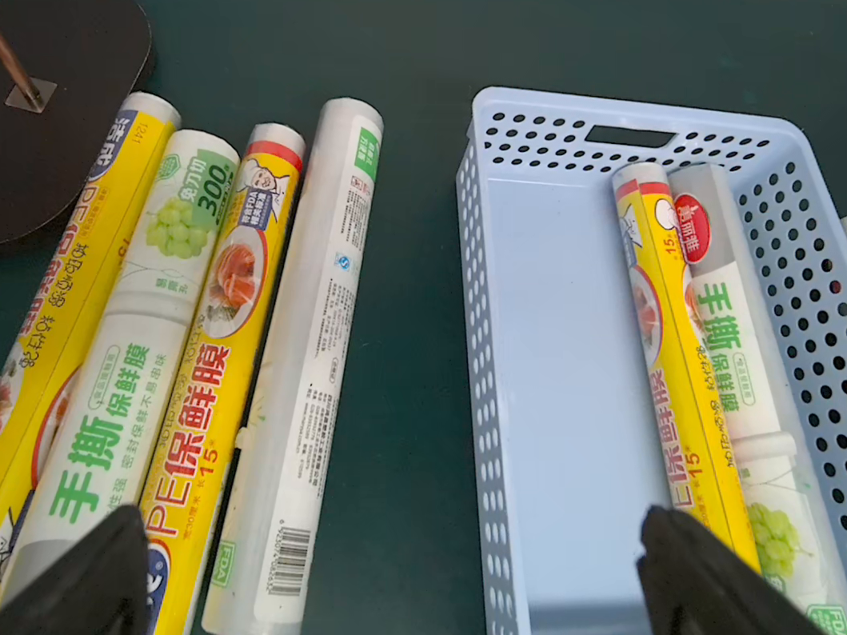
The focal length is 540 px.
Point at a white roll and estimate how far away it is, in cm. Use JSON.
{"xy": [253, 609], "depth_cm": 25.2}
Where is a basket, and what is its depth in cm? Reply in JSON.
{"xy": [568, 453], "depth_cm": 35.1}
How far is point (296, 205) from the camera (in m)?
0.38
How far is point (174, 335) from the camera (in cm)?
30.4
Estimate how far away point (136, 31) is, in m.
0.41
